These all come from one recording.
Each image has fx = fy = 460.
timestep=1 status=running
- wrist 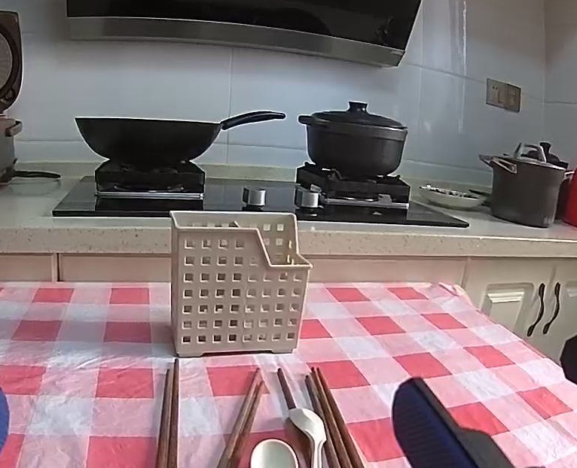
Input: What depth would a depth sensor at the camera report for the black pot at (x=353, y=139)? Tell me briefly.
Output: That's 95.7 centimetres.
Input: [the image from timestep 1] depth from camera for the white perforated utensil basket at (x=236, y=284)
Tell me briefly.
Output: About 48.1 centimetres from the camera.
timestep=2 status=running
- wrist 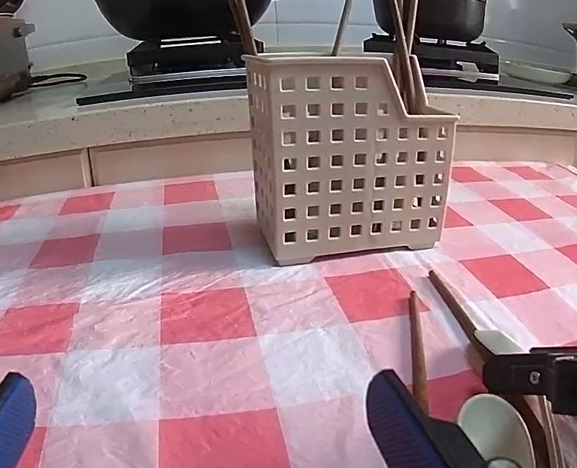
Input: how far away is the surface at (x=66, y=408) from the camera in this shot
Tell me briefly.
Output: Maybe 20.0 centimetres.
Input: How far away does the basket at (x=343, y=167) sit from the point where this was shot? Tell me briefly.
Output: About 31.8 centimetres from the camera.
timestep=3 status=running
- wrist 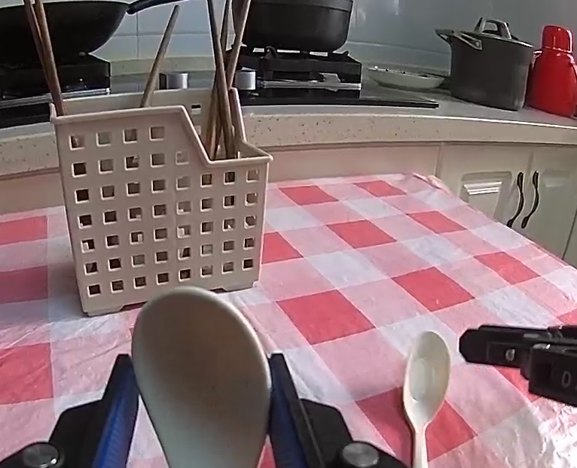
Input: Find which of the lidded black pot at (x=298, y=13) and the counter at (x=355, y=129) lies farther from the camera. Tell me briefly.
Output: The lidded black pot is the farther one.
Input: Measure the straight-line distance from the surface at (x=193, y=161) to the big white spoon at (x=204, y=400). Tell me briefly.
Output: It's about 21.5 centimetres.
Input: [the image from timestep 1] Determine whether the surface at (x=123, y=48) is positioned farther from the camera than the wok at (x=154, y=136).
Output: Yes
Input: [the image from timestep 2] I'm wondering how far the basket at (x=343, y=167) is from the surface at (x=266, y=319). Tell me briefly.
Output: Roughly 11.7 centimetres.
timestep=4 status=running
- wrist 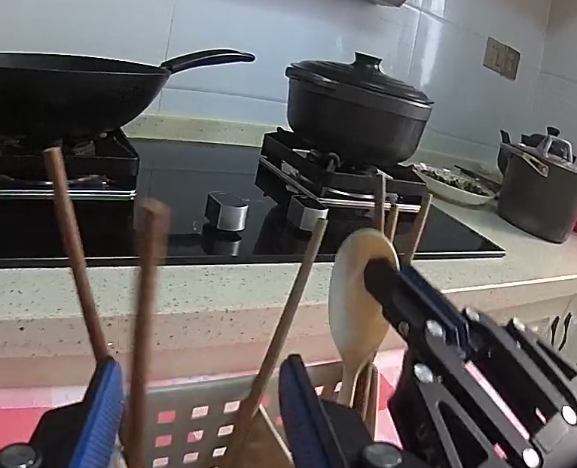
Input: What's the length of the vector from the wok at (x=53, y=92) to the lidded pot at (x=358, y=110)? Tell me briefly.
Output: About 39.9 centimetres.
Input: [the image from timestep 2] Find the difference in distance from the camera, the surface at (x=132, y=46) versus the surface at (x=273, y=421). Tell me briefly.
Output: By about 76.2 centimetres.
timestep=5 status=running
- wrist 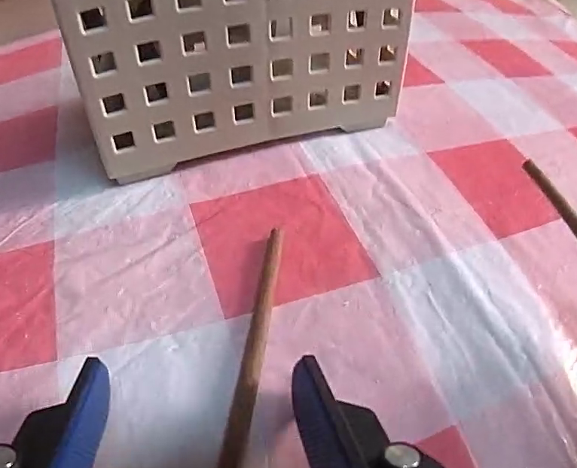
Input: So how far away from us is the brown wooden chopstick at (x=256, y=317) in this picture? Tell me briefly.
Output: 14.6 centimetres from the camera.
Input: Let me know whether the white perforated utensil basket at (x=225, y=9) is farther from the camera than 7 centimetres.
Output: Yes
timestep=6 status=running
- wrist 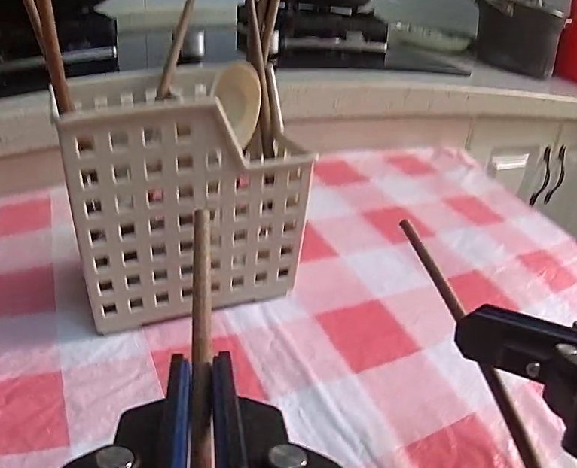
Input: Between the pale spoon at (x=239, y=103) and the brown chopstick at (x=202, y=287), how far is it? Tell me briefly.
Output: About 16.7 centimetres apart.
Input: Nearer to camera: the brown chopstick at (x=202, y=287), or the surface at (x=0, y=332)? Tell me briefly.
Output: It looks like the brown chopstick at (x=202, y=287) is nearer.
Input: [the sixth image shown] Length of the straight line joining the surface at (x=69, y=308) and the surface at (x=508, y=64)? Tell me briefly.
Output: It comes to 92.2 centimetres.
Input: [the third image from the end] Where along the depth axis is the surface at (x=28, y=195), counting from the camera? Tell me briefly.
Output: Its depth is about 45.4 centimetres.
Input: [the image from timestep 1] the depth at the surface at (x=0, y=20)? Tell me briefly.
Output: Looks like 86.2 centimetres.
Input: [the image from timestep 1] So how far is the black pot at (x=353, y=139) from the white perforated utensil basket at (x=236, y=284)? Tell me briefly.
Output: Around 57.1 centimetres, point to point.
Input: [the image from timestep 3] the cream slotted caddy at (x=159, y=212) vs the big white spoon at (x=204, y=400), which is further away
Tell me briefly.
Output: That would be the cream slotted caddy.
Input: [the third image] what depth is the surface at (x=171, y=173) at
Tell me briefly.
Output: 29.6 centimetres from the camera.
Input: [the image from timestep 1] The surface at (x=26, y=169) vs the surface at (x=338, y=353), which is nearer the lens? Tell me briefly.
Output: The surface at (x=338, y=353), it seems.
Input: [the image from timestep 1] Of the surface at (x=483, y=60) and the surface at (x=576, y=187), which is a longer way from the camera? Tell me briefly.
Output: The surface at (x=483, y=60) is deeper.
